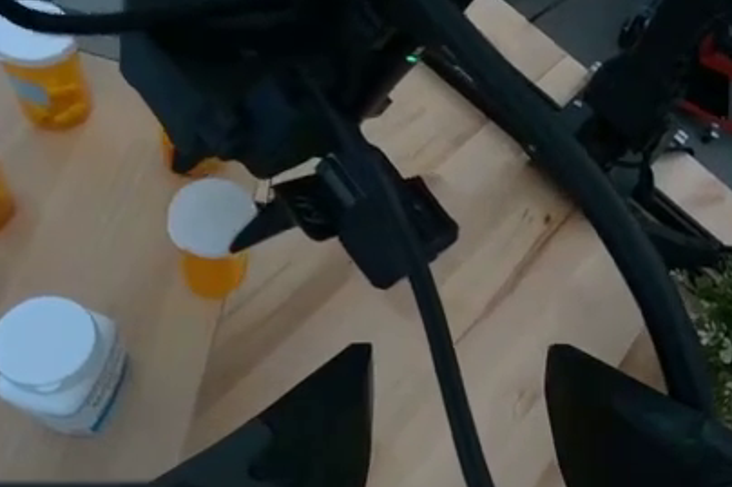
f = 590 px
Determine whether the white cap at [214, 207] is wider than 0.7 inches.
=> Yes.
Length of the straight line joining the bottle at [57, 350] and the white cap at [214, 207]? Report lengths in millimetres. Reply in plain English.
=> The bottle at [57, 350] and the white cap at [214, 207] sit about 96 millimetres from each other.
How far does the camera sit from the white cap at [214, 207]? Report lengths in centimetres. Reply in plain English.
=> From the viewpoint of this photo, the white cap at [214, 207] is 29.3 centimetres away.
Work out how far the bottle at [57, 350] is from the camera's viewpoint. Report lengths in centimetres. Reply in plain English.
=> Measured from the camera, the bottle at [57, 350] is 24.1 centimetres away.
